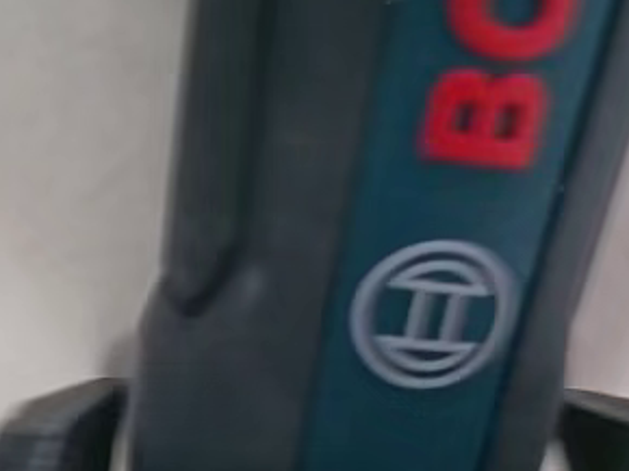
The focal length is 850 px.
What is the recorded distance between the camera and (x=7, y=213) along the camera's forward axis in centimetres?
8.8

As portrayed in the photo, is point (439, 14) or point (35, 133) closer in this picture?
point (439, 14)

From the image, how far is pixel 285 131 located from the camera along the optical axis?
0.064 meters

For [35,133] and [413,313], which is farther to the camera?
[35,133]

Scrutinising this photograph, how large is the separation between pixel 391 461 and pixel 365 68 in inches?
1.22

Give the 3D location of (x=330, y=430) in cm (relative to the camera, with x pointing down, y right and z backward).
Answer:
(1.6, 0.1, -6.8)

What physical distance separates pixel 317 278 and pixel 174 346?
17 mm

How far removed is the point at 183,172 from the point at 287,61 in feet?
0.052

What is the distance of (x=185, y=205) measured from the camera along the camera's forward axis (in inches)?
2.88

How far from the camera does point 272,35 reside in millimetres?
64

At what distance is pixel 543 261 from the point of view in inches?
2.61

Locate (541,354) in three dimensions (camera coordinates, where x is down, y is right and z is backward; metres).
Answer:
(0.010, 0.019, -0.070)

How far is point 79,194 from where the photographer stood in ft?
0.284

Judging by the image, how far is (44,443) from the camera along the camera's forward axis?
0.083 meters

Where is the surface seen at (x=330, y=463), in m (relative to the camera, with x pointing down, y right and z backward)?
(0.019, 0.002, -0.069)

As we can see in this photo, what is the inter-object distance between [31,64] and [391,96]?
0.039 m

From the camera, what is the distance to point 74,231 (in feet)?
0.289

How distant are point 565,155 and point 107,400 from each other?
2.16 inches

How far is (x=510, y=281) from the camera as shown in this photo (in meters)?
0.065

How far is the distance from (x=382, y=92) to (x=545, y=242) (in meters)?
0.017
